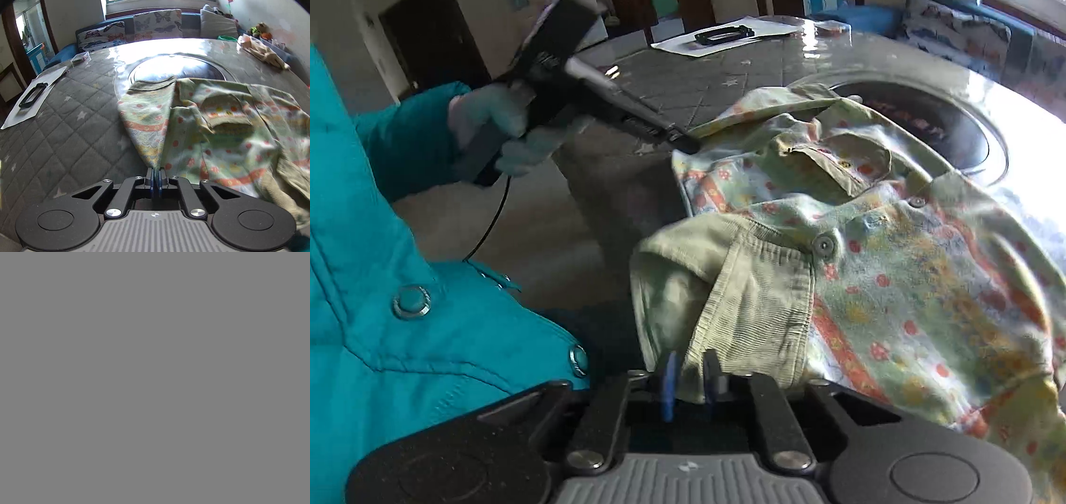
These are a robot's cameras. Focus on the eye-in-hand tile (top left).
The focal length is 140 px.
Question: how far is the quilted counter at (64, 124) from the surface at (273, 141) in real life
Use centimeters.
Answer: I get 35.4 cm.

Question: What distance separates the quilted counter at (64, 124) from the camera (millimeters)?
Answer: 236 mm.

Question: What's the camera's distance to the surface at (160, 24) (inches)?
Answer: Maybe 52.6 in.

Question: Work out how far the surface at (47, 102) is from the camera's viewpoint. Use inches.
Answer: Depth: 11.5 in.

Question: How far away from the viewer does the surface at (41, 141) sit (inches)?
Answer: I'd say 8.4 in.

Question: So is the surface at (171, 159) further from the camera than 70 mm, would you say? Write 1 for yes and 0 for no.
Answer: 1

